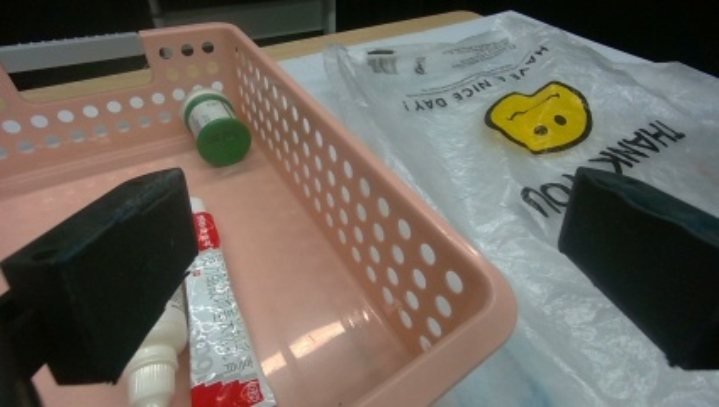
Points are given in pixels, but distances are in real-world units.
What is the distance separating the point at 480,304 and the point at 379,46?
429mm

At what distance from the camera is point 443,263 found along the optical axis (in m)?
0.136

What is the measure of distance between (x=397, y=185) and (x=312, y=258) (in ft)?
0.303

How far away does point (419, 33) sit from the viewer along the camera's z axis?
52.9cm

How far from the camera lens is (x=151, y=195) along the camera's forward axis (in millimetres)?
67

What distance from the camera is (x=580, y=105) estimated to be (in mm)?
349

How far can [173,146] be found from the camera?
0.960 ft

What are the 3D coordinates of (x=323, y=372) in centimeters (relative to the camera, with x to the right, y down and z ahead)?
(-1.7, 8.0, 17.3)

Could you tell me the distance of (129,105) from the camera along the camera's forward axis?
272mm

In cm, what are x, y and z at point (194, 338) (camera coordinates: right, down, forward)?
(-7.6, 6.3, 17.0)

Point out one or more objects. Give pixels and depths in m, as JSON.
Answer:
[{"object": "bag", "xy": [509, 170], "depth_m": 0.292}, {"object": "tube", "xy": [219, 312], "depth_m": 0.179}]

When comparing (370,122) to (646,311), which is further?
(370,122)

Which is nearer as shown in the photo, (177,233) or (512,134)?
(177,233)

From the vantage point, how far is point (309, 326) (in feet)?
0.620

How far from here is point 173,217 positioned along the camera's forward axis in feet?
0.240

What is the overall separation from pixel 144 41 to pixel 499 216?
0.903 ft

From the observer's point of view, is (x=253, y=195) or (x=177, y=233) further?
(x=253, y=195)

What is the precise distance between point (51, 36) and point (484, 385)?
5.790 ft
